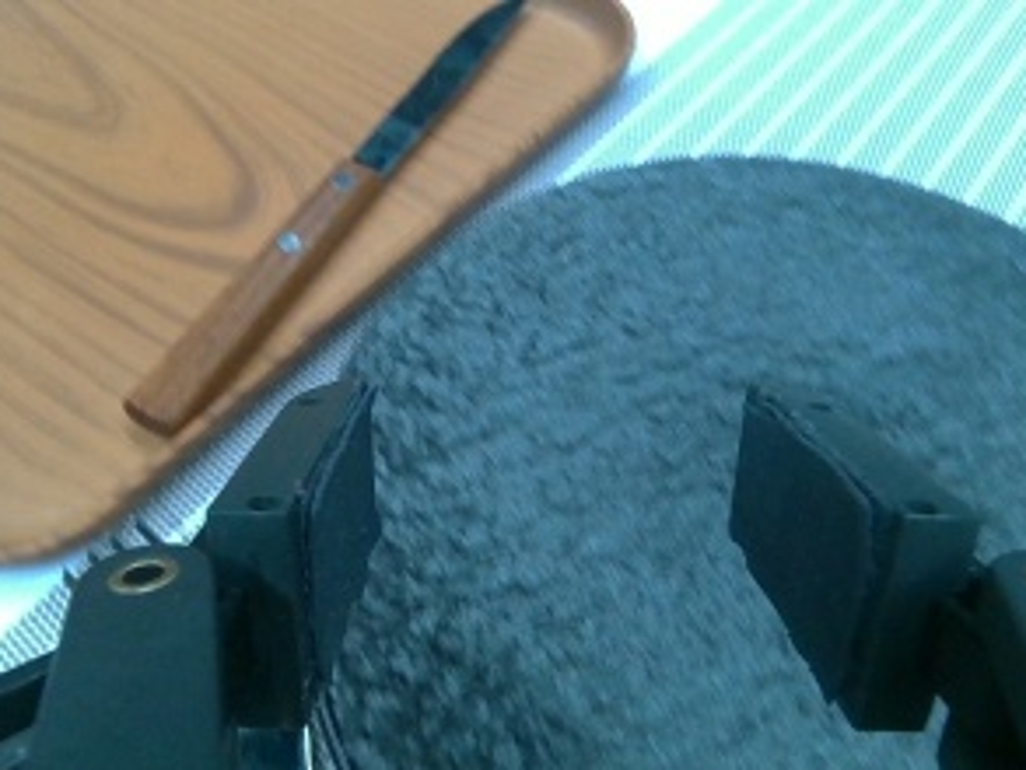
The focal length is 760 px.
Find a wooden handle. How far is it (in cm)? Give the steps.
Pixel: (201, 362)
Opposite edges: (235, 277), (276, 315)
Size in pixels = √((276 − 235)² + (315 − 277)²) = 56 px
Actual size ≈ 1.5 cm
Distance = focal length × actual size / size in pixels = 760 × 1.5 / 56 = 20.4 cm
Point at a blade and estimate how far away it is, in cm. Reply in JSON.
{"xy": [463, 57], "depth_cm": 25.6}
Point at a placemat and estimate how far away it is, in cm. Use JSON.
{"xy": [576, 698], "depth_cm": 14.8}
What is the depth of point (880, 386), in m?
0.186
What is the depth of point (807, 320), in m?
0.195
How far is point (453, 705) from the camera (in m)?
0.143
